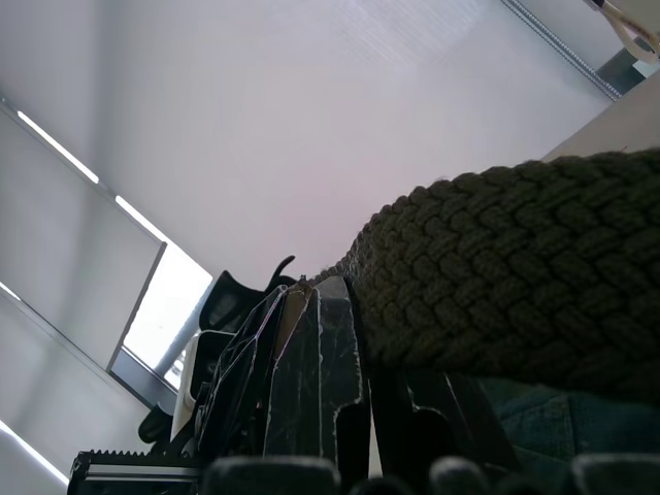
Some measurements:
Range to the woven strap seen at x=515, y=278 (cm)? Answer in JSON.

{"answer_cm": 6.1}

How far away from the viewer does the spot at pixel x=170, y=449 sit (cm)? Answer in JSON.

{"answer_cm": 16.9}

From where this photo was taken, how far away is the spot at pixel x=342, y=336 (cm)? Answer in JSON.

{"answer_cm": 6.8}

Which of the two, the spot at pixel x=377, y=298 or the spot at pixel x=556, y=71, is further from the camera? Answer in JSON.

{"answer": "spot at pixel x=556, y=71"}

